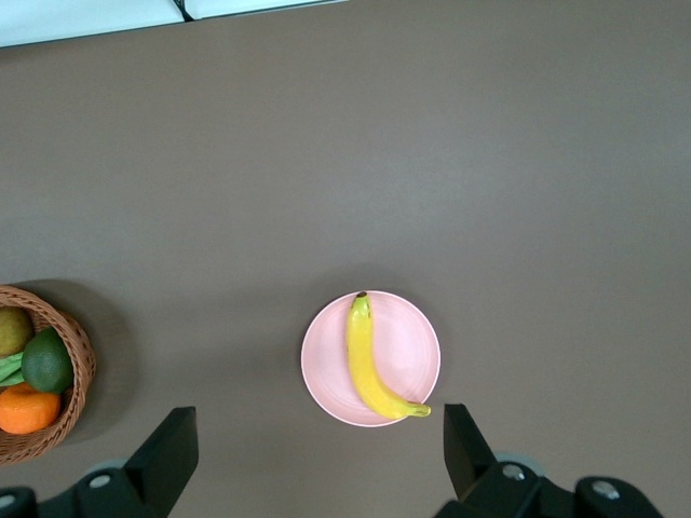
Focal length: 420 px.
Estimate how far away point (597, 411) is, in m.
0.61
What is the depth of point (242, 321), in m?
0.61
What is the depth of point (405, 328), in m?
0.60
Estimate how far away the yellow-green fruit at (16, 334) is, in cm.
57.3
